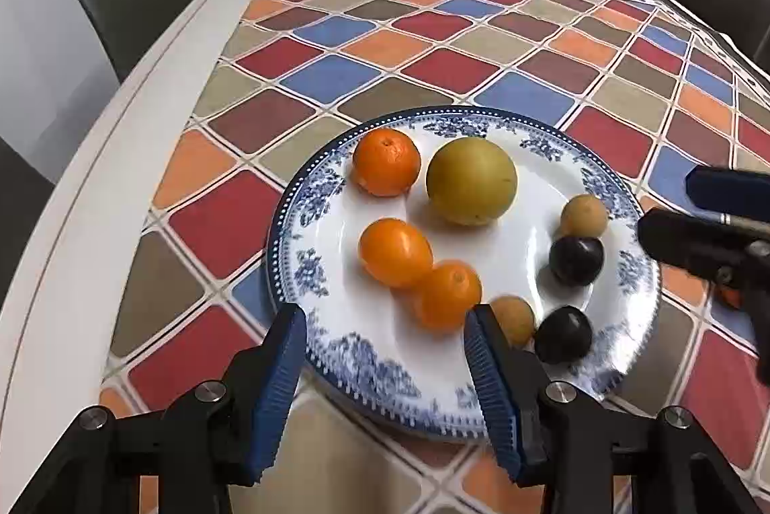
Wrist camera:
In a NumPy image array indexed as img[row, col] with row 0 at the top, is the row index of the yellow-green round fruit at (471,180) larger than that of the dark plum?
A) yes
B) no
B)
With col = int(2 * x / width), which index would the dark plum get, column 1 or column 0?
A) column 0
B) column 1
B)
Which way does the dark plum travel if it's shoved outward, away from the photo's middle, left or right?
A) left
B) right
B)
